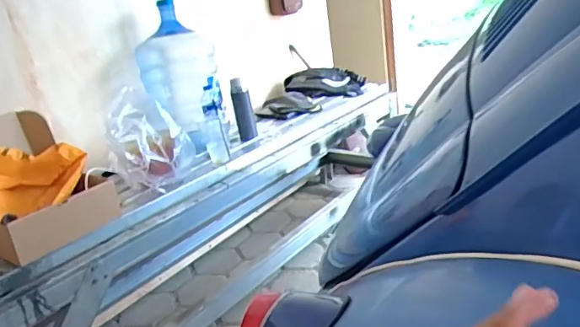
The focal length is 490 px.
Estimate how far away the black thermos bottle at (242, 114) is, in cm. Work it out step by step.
Endpoints: (236, 77), (250, 139)
Physical size ≈ 21.3 cm
Size in the image = √((250 - 236)² + (139 - 77)²) = 64 px
Distance = focal length · physical size / size in the image = 490 · 21.3 / 64 = 163.1 cm
